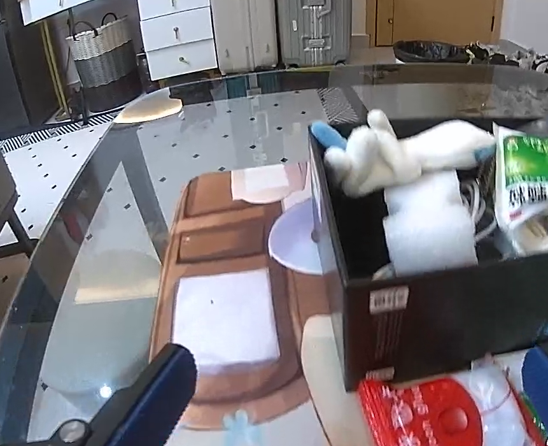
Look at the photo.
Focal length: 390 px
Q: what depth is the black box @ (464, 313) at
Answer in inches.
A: Approximately 5.2 in.
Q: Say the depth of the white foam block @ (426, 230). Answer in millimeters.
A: The camera is 154 mm from the white foam block @ (426, 230).
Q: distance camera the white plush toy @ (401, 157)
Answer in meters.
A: I'd say 0.183 m.
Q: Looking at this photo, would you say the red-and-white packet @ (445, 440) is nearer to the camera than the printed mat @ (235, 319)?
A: yes
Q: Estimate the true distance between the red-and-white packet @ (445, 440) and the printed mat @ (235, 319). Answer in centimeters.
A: That's roughly 12.4 cm.
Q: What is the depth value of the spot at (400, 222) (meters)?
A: Estimated at 0.159 m.
